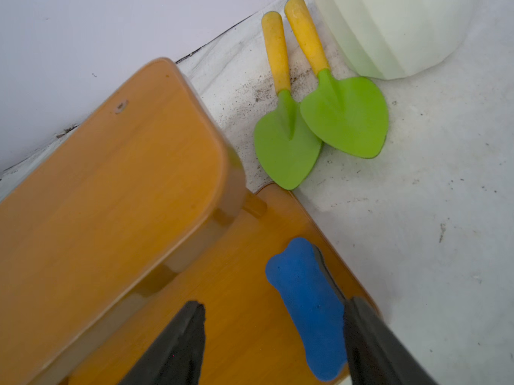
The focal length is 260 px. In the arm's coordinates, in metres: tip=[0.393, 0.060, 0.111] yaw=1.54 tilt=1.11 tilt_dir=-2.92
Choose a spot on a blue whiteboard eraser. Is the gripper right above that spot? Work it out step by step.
Blue whiteboard eraser: pixel (310, 307)
Where the gripper would land: (325, 325)
Gap right in the picture ~ -0.008 m
Gap up in the picture ~ 0.009 m
Picture right, in the arm's axes = (cos(yaw), sin(yaw)) = (cos(1.54), sin(1.54)) = (0.031, 1.000)
Picture up, in the arm's axes = (-sin(yaw), cos(yaw)) = (-1.000, 0.031)
Move = gap right * picture right + gap up * picture up = -0.008 * (0.031, 1.000) + 0.009 * (-1.000, 0.031) = (-0.009, -0.008) m
Target = tip + move = (0.393, 0.060) + (-0.009, -0.008) = (0.384, 0.052) m
Distance to move = sqrt((-0.009)**2 + (-0.008)**2) = 0.012 m
Lined up (within 0.02 m)? 0.012 < 0.02, so yes
